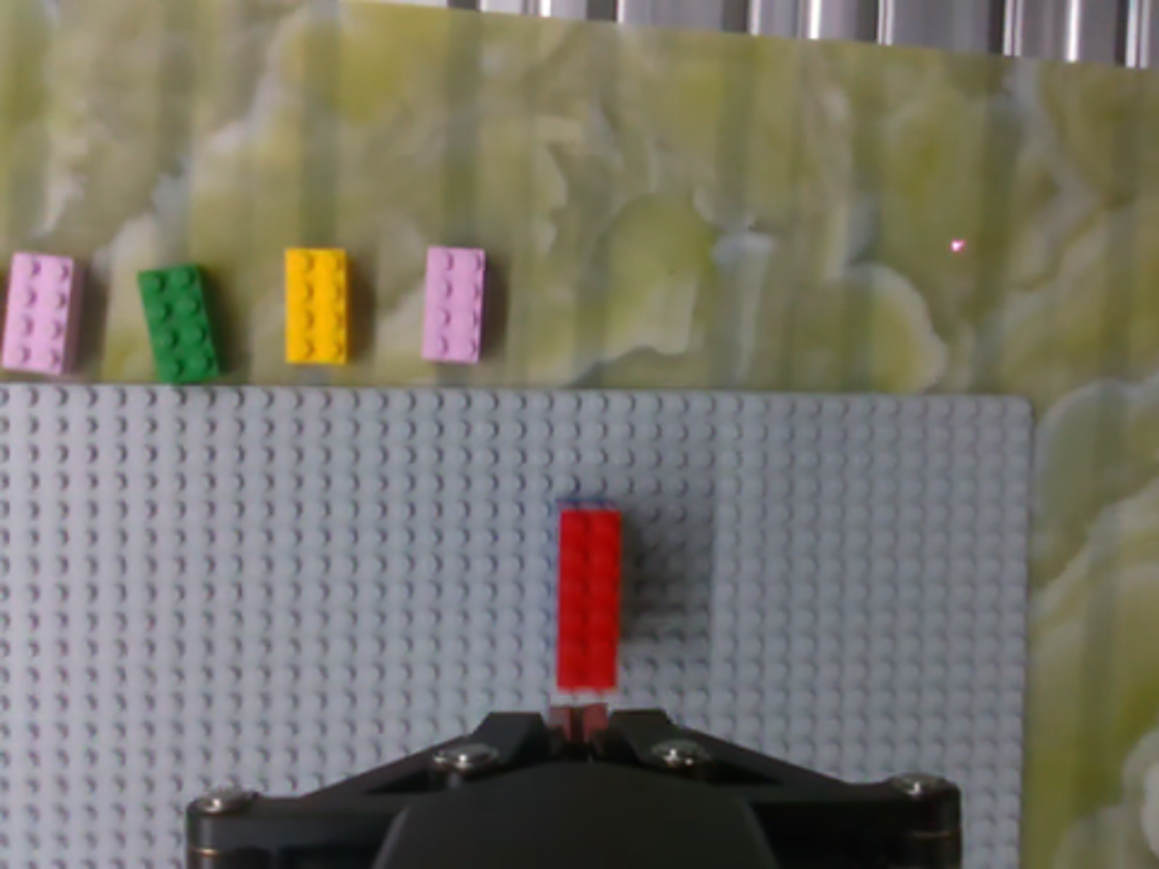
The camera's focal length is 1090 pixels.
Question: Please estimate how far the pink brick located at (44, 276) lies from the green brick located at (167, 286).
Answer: 1.3 in.

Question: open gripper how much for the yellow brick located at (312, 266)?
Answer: 0.6 in.

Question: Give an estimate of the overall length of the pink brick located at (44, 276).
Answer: 1.2 in.

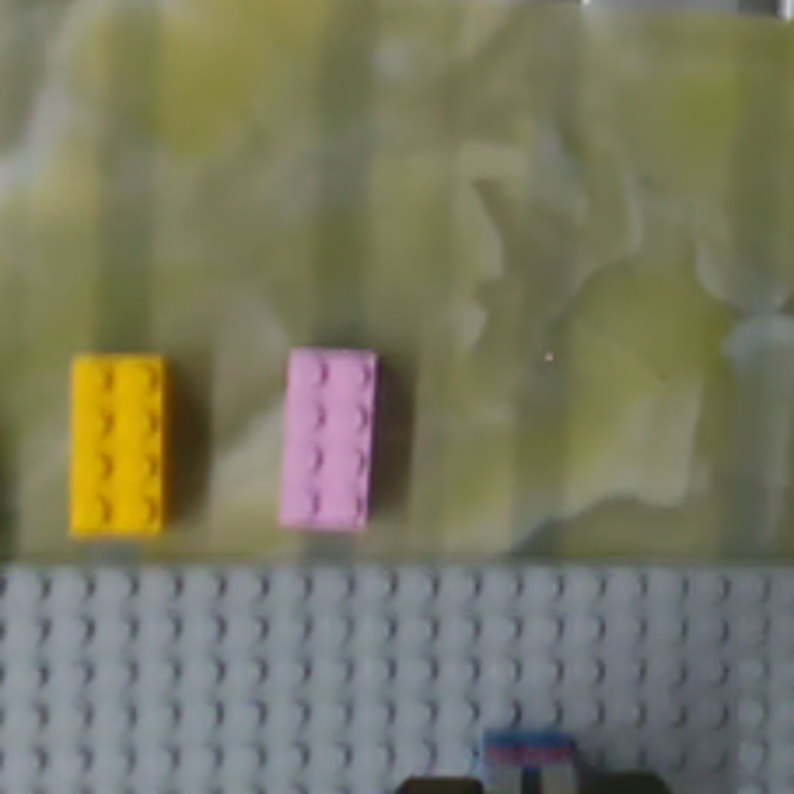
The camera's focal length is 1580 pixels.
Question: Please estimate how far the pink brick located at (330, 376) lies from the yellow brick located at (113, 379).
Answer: 1.5 in.

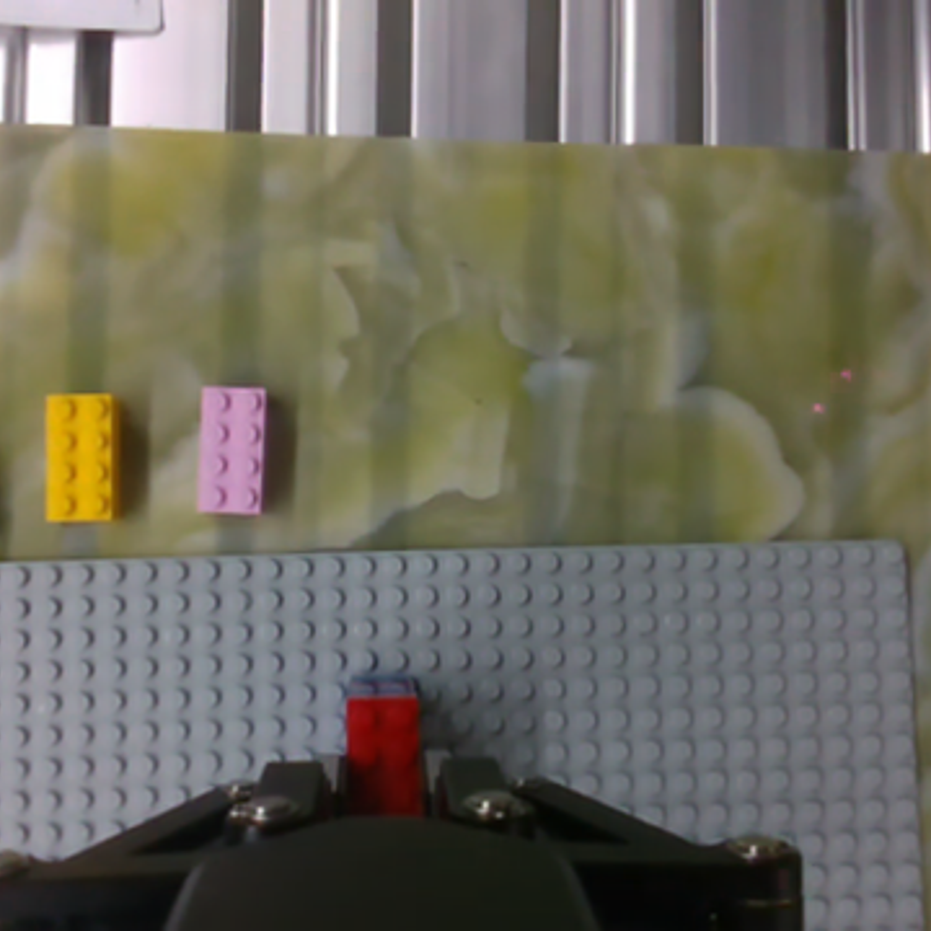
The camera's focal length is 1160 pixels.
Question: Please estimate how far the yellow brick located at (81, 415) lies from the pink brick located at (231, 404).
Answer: 1.5 in.

